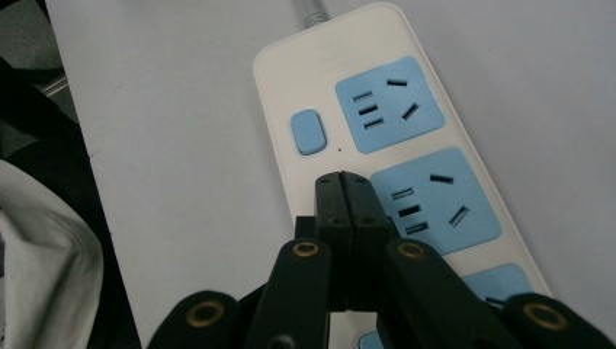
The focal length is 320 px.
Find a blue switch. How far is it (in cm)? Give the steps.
Position in the image: (308, 131)
Opposite edges: (293, 137), (321, 127)
Span in pixels = sqrt((321 - 293)^2 + (137 - 127)^2) = 30 px
Physical span: about 1.2 cm
Distance = focal length * physical span / span in pixels = 320 * 1.2 / 30 = 12.8 cm
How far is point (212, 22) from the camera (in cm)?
19.7
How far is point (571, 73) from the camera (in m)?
0.139
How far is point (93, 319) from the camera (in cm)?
25.9
